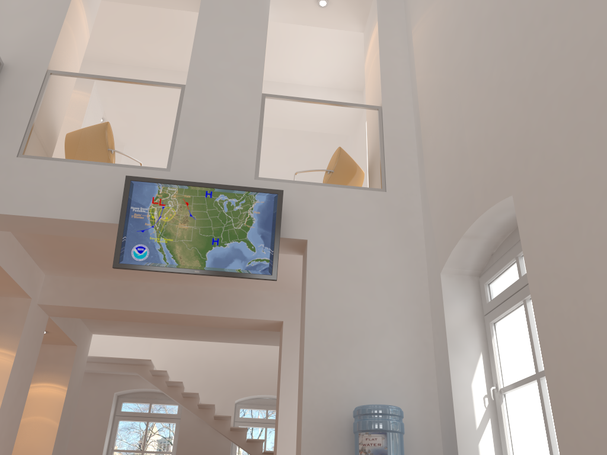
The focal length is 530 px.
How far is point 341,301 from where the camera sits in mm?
4602

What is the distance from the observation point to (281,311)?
705 cm

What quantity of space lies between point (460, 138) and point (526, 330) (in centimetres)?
169

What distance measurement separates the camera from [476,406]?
4.02 meters

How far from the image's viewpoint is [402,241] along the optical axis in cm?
496

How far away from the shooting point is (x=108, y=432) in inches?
387

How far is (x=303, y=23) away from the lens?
280 inches

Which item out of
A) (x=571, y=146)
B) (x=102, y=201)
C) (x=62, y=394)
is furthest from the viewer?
(x=62, y=394)

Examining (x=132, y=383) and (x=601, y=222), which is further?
(x=132, y=383)

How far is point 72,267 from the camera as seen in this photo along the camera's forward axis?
6626 mm

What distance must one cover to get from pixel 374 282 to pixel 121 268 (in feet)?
7.21

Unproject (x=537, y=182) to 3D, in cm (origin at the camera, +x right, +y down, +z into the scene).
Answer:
(137, -27, 308)

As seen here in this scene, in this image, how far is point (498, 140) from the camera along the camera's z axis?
3.63 metres

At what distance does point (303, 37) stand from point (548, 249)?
5.90 metres

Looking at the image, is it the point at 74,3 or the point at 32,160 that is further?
the point at 74,3

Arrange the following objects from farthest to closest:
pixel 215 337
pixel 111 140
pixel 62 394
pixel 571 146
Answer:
pixel 215 337 → pixel 62 394 → pixel 111 140 → pixel 571 146

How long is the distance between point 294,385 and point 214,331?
267 cm

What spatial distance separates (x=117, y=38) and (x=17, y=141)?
366 centimetres

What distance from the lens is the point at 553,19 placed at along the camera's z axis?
10.0 ft

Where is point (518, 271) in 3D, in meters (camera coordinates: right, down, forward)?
(1.58, 0.32, 3.86)

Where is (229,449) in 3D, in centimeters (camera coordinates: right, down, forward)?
(-139, 414, 981)

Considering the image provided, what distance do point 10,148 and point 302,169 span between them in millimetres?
2736

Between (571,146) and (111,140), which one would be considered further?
(111,140)
